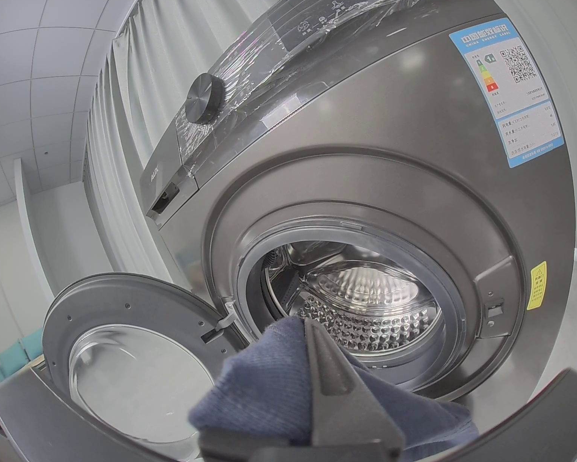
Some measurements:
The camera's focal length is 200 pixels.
**what is distance of the point at (163, 271) to the camera**
121.2 cm.

**Measure how far the point at (188, 368) and the point at (214, 161) are from each other.**
35.1 cm.

**Along the viewing direction, how far away is the point at (126, 278)?**
27.9 cm.

**Say the depth of the point at (214, 161).**
21.8 cm.

**The point at (356, 120) — depth?**
13.4 cm.

**For my depth test, please say which of the point at (212, 79) and the point at (196, 219) is the farther object.**
The point at (196, 219).

**depth of the point at (188, 368)**
28.8 cm.

